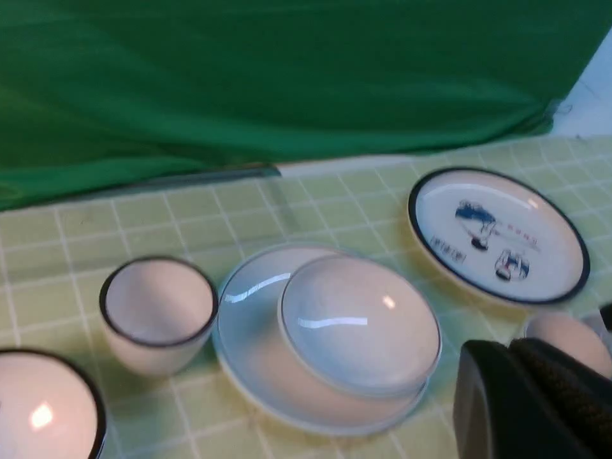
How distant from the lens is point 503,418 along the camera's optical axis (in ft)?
0.297

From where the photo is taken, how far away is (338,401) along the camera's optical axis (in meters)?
0.431

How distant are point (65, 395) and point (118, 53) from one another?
262 millimetres

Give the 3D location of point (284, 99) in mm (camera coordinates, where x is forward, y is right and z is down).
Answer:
(559, -21, -126)

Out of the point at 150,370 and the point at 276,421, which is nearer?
the point at 150,370

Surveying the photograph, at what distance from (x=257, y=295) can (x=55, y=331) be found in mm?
157

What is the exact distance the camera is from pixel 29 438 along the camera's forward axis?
35.9cm

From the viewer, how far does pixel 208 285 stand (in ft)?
1.289

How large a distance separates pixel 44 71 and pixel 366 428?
0.361 m

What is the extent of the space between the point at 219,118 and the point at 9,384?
0.296 m

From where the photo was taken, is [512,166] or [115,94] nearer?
[115,94]

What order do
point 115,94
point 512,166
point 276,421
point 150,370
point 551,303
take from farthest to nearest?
point 512,166 > point 551,303 > point 115,94 > point 276,421 > point 150,370

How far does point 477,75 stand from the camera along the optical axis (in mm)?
643

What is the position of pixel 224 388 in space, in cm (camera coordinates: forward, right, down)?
(42.6, -6.1, 11.9)

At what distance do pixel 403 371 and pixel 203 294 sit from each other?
6.24 inches

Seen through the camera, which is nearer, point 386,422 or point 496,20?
point 386,422

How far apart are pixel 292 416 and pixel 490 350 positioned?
322 mm

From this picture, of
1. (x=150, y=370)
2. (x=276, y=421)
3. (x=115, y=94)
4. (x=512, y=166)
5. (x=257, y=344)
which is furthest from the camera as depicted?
(x=512, y=166)

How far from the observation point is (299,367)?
1.439ft

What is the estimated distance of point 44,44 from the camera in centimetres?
42.5

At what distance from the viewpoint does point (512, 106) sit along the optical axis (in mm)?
714

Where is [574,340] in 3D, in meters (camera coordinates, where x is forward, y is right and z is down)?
(0.494, 0.225, 0.094)

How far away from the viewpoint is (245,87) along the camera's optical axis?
528 mm
